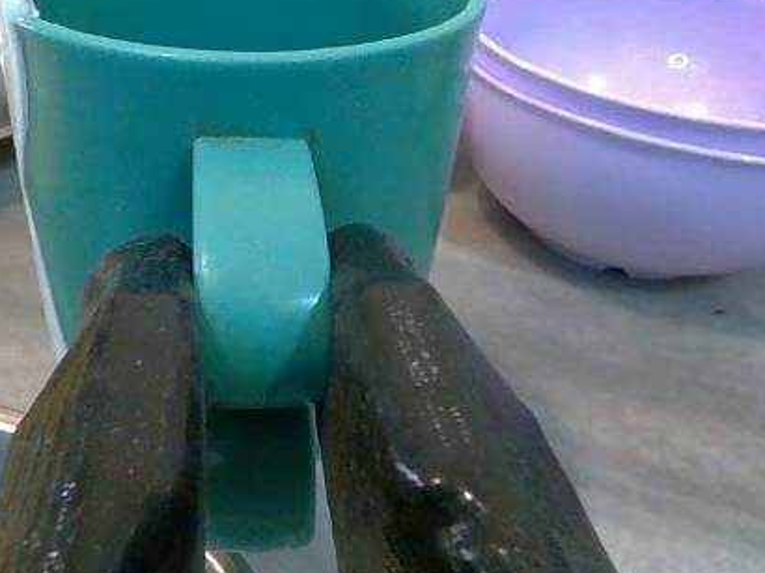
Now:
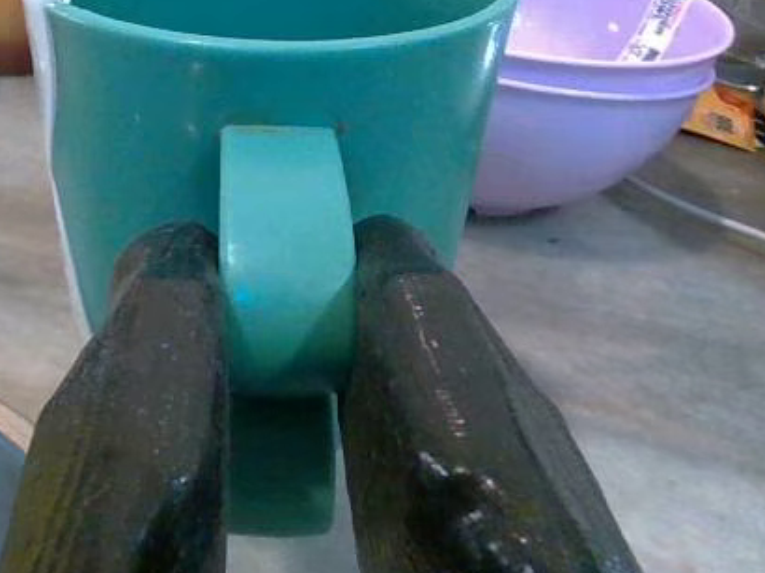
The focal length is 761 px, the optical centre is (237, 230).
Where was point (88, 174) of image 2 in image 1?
moved
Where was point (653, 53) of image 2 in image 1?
out of view
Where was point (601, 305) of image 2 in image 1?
out of view
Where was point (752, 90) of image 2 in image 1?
out of view
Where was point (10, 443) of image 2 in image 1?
hidden
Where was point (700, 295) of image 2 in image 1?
out of view
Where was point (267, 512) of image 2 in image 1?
on the gripper
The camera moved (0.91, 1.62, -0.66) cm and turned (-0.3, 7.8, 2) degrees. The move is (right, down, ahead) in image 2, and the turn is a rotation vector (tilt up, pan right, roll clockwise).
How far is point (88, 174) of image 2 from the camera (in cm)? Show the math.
In image 1: it moved, so can't triangulate
Depth ≈ 11.6 cm
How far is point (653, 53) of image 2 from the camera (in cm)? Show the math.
In image 1: out of view, so can't triangulate
Depth ≈ 28.8 cm
